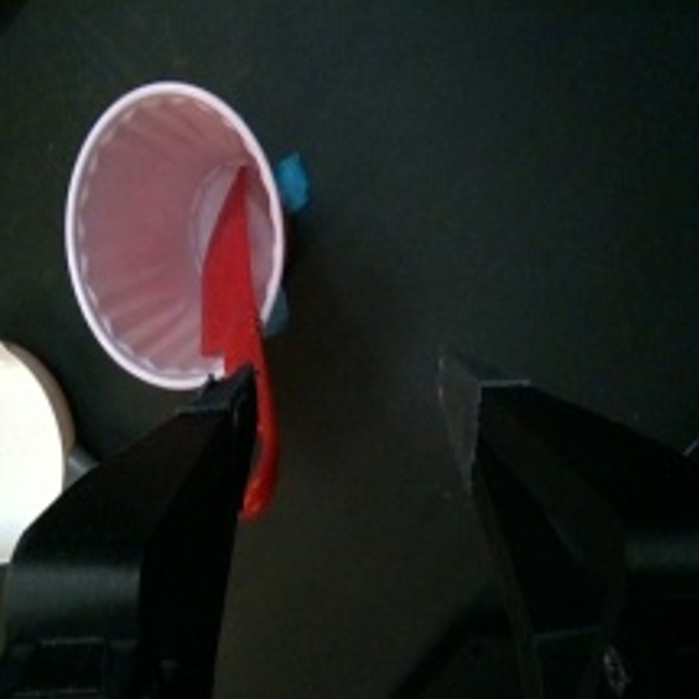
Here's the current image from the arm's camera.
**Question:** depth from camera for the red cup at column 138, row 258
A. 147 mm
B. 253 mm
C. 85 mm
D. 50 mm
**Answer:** B

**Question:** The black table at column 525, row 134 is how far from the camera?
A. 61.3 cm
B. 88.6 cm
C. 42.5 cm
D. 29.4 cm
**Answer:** D

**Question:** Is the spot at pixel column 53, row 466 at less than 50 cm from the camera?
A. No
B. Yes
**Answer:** B

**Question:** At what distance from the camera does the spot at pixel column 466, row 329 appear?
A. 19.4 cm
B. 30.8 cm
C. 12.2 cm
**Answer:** B

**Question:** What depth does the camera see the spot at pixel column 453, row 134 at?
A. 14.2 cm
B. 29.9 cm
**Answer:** B

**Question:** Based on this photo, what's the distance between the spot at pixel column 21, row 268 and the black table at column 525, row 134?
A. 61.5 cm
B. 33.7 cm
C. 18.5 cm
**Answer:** B

